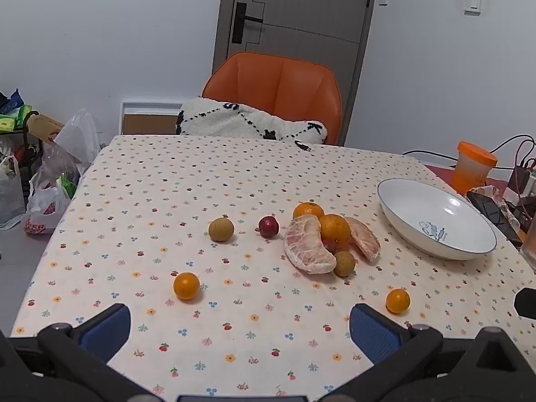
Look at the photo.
Tell me if the large peeled pomelo segment @ 305,250 would slide into a 17 millimetres opening without touching the sides. Return a boolean.
Answer:
false
